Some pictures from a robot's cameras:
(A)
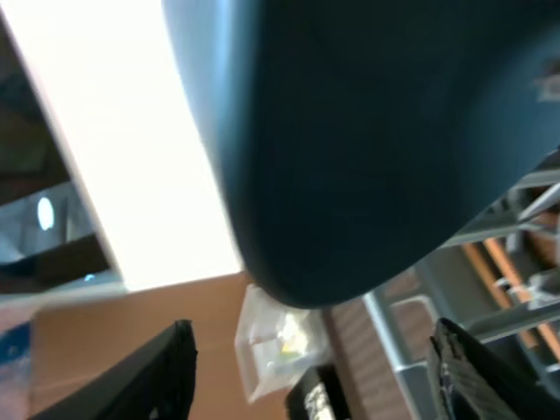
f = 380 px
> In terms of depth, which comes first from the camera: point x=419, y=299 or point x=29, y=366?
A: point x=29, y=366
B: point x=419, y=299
B
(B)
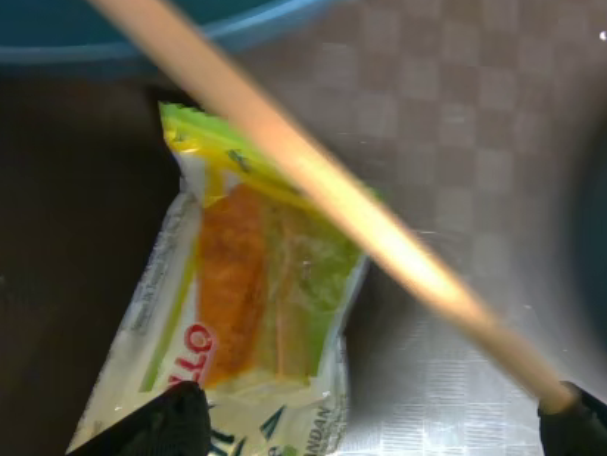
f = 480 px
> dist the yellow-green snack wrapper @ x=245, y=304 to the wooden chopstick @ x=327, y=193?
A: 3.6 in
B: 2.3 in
B
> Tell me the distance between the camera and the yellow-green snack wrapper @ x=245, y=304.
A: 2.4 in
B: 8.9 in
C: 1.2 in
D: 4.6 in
D
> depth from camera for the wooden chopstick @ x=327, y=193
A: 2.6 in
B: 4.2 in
A
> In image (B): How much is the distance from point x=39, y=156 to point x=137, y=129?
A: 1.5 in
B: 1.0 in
B
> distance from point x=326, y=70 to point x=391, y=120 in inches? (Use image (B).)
0.9 in
